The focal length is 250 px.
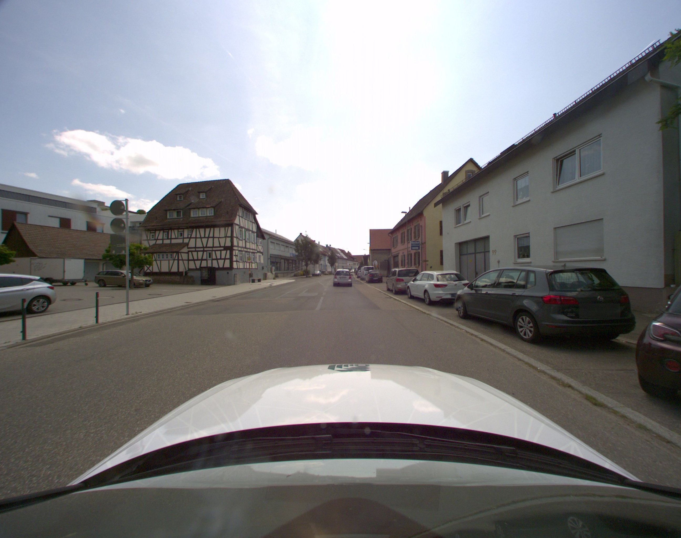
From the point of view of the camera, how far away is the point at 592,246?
916 cm

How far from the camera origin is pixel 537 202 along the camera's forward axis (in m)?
11.6

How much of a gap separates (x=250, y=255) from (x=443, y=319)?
2848 centimetres

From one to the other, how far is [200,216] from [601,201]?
31.9 m

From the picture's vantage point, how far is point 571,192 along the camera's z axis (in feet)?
32.6

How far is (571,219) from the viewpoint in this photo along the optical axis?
32.5 feet

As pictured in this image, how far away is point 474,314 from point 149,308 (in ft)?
42.1

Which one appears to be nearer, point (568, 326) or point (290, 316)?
point (568, 326)

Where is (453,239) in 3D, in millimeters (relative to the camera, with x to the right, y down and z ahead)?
(8444, -2173, 19808)

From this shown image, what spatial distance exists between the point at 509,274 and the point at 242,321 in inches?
287

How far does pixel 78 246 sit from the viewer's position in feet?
97.4

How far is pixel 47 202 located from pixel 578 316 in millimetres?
59836

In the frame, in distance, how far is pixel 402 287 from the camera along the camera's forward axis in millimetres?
15406

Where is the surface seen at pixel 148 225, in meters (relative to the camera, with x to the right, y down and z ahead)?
(-22.44, -4.69, 29.03)

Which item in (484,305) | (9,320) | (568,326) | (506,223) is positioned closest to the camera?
(568,326)

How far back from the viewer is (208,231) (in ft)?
90.7

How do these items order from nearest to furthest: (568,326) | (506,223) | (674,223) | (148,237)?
(568,326), (674,223), (506,223), (148,237)

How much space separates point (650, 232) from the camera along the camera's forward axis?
7427 millimetres

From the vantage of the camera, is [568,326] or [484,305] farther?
[484,305]

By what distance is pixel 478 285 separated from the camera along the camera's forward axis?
7.25 m

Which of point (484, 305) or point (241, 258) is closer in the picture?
point (484, 305)

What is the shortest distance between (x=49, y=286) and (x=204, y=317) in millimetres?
6836

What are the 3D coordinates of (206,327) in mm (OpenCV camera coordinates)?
(-3750, 1600, 6865)
